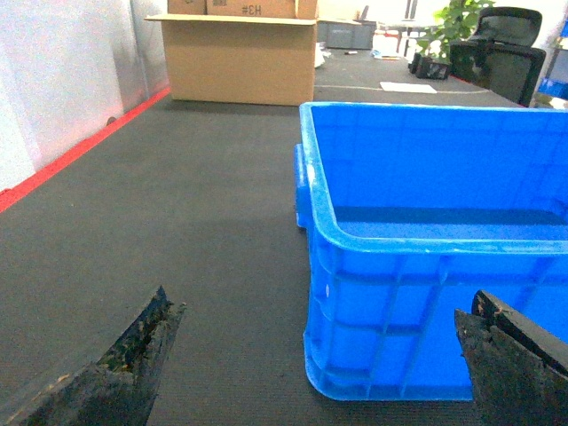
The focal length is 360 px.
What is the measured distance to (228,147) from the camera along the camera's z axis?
81.2cm

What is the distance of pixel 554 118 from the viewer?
0.484 metres

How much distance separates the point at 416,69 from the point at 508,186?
1.425 metres

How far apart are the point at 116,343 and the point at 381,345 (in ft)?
0.721

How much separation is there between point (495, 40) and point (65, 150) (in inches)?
70.68

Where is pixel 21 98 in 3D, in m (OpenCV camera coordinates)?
(-0.490, -0.225, 0.648)

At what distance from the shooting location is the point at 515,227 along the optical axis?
20.64 inches

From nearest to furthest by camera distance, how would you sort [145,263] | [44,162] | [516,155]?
[145,263]
[516,155]
[44,162]

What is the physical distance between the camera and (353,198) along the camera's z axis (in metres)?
0.547

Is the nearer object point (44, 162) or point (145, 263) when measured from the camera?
point (145, 263)

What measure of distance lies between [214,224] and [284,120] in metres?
0.562

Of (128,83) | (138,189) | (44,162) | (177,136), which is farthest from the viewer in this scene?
(128,83)

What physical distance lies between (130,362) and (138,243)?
43.8 cm

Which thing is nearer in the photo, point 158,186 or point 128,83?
point 158,186

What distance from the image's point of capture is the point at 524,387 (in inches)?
3.02

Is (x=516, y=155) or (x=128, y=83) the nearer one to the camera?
(x=516, y=155)

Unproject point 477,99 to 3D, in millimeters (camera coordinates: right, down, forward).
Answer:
(681, -451, 1318)

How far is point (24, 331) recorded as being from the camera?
0.354m

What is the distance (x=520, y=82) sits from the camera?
1.595 metres

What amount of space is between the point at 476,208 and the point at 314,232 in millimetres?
419

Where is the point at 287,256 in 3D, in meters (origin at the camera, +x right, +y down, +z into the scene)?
(-0.005, 0.046, 0.468)

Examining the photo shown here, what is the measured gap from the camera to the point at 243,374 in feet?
1.049

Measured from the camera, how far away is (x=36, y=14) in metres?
0.678
